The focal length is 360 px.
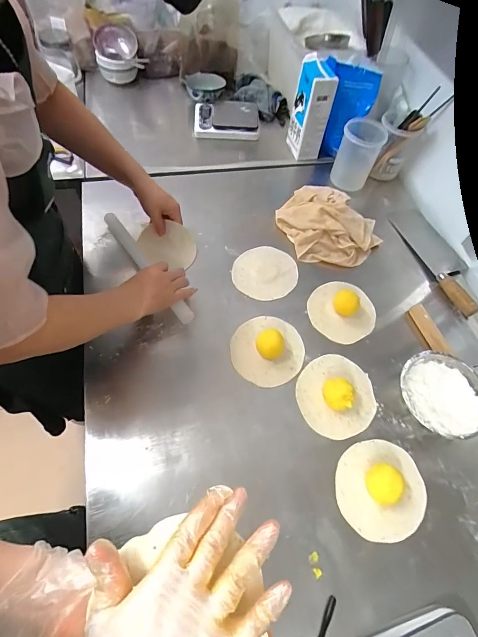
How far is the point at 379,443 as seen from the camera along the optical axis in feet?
1.922

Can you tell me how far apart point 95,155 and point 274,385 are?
52.6 cm

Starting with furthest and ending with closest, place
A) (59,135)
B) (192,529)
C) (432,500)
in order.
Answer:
(59,135) > (432,500) > (192,529)

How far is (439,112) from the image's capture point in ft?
2.592

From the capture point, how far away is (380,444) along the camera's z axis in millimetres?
585

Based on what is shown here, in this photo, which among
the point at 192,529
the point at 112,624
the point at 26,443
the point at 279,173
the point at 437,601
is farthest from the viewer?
the point at 26,443

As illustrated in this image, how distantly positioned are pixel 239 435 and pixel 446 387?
37.4cm

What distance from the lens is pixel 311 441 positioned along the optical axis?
0.581 m

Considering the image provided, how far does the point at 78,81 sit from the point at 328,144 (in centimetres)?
75.8

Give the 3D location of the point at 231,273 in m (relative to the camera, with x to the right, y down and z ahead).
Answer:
(-0.015, -0.093, 0.737)

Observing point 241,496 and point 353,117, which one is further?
point 353,117

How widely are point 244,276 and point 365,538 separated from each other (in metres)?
0.494

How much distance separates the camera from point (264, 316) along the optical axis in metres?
0.693

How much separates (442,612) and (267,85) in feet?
3.938

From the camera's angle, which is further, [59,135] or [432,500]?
[59,135]

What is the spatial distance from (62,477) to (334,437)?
119.2cm

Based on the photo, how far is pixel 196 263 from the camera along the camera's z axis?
2.466ft

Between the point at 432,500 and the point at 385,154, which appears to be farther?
the point at 385,154

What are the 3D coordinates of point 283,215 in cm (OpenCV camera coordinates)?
(9.9, -23.2, 80.6)

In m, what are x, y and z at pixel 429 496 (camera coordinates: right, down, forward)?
(0.293, 0.274, 0.552)

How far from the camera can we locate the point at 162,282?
0.616 m

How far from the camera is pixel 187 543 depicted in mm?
265

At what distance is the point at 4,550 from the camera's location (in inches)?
11.03
